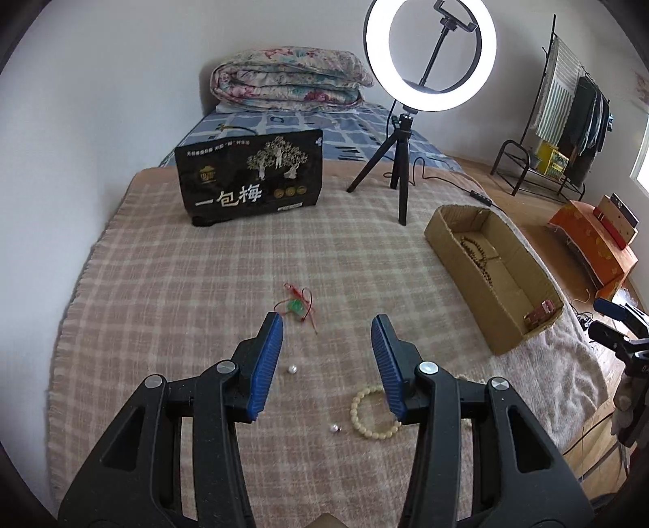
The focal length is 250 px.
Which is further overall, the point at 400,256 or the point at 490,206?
the point at 490,206

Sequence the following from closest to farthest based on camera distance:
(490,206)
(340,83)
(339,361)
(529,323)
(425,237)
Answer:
(339,361) < (529,323) < (425,237) < (490,206) < (340,83)

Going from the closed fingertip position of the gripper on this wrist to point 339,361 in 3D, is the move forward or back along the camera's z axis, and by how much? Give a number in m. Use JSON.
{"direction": "forward", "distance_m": 0.128}

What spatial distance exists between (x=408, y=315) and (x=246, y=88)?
1080 millimetres

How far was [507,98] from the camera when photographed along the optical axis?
1.383 meters

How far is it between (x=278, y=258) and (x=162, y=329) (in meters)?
0.188

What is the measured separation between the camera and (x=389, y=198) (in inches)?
20.16

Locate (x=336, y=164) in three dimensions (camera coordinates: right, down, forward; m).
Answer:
(0.028, -0.227, 0.592)

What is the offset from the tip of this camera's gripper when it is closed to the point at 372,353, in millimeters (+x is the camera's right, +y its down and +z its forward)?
(54, 76, 137)

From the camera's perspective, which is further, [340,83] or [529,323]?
[340,83]

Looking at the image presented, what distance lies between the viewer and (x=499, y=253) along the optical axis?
411 millimetres

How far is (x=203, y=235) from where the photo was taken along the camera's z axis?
14.42 inches

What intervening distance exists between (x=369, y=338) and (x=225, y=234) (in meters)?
0.265

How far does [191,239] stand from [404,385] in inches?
14.95

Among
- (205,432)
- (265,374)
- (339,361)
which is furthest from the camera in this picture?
(339,361)

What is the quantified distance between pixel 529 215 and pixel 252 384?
6.504ft

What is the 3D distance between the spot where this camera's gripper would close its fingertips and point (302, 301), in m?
0.181

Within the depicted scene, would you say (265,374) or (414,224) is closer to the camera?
(265,374)

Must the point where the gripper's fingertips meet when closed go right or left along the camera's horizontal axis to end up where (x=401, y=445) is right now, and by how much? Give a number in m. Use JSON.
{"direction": "right", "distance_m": 0.079}

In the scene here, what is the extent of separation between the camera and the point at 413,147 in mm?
854

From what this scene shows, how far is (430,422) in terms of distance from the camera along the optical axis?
0.170 ft

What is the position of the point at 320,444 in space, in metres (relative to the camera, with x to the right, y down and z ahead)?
(-0.005, 0.183, 0.193)

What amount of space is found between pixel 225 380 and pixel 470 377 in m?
0.303

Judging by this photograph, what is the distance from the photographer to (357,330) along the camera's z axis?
0.942ft

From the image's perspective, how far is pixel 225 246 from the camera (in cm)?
35.7

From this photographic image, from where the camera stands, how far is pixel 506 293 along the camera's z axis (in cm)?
34.8

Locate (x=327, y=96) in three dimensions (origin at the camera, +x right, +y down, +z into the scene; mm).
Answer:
(8, -735, 991)
